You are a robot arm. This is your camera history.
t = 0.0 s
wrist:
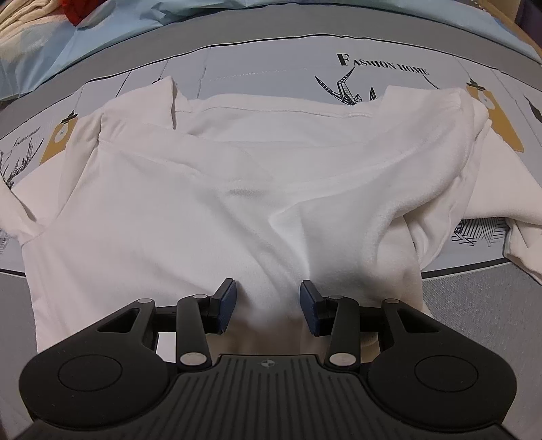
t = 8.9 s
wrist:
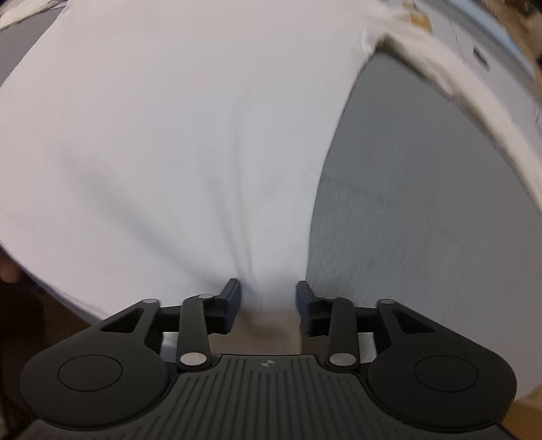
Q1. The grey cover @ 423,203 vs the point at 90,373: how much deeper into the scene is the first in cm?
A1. 16.7

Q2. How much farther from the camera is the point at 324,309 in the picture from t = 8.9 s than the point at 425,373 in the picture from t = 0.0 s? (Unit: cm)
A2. 4.8

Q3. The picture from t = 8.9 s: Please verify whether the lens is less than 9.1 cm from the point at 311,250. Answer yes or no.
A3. No.

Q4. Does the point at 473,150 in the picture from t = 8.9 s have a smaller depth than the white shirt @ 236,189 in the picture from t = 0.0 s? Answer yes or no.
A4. No.

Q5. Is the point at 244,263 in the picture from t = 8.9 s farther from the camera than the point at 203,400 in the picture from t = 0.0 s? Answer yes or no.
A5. Yes.

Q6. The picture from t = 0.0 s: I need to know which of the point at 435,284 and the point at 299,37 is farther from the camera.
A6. point at 299,37

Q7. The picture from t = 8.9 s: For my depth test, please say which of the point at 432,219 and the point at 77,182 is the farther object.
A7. point at 432,219

